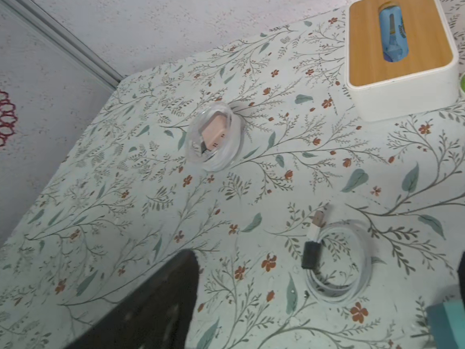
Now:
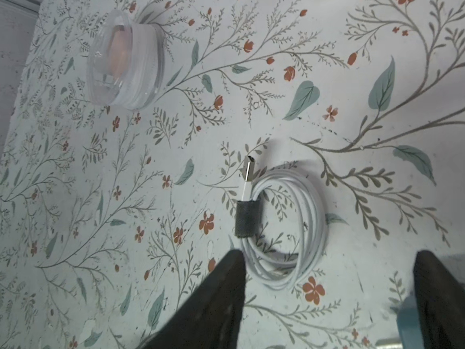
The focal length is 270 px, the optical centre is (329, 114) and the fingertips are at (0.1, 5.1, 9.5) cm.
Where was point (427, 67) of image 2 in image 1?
[438, 170]
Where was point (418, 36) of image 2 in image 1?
[432, 152]
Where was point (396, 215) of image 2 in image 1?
[420, 258]
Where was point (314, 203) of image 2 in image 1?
[363, 247]
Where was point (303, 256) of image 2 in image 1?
[357, 283]
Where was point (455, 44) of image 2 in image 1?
[454, 160]
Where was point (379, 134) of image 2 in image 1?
[409, 207]
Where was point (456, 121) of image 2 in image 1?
[456, 203]
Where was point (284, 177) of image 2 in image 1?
[345, 227]
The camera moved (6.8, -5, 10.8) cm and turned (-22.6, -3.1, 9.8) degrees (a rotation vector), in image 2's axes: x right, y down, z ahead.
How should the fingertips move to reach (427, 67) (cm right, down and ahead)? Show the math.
Match in image 1: (438, 170)
Lens distortion: small
With the camera's turn undone = (438, 170) rotated by (22.6, 3.1, -9.8) degrees = (456, 41)
Disparity in x = 456 - 427 = 29 px
Pixels from centre = 456 - 329 = 127 px
Depth = (focal length * move right - pixels from centre * move ahead) / disparity = (270 * 6.8 - 127 * 10.8) / 29 = (1836 - 1371.6) / 29 = 464.4 / 29 = 16.0 cm
Right of the camera ≈ 5.8 cm
Down from the camera ≈ -2.6 cm
Offset = (right, down, depth) - fingertips = (5.8, -2.6, 16.0) - (0.1, 5.1, 9.5) = (5.7, -7.7, 6.5) cm
Would the fingertips close on that exact spot? no
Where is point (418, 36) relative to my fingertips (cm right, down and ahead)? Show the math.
Match in image 1: (432, 152)
Lens distortion: small
With the camera's turn undone = (432, 152) rotated by (22.6, 3.1, -9.8) degrees = (449, 23)
Disparity in x = 449 - 418 = 31 px
Pixels from centre = 449 - 329 = 120 px
Depth = (focal length * move right - pixels from centre * move ahead) / disparity = (270 * 6.8 - 120 * 10.8) / 31 = (1836 - 1296) / 31 = 540 / 31 = 17.4 cm
Right of the camera ≈ 5.8 cm
Down from the camera ≈ -4.7 cm
Offset = (right, down, depth) - fingertips = (5.8, -4.7, 17.4) - (0.1, 5.1, 9.5) = (5.7, -9.8, 7.9) cm
Would the fingertips close on that exact spot? no
